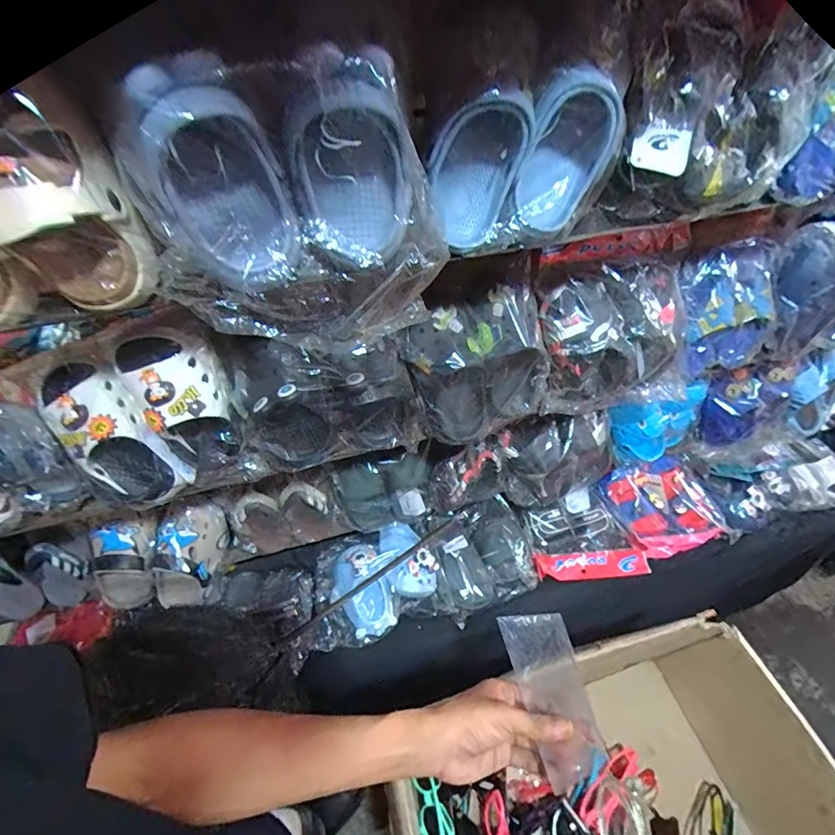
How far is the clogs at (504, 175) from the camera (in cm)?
34.7
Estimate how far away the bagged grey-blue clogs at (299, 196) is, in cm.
31.4
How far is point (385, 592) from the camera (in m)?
0.70
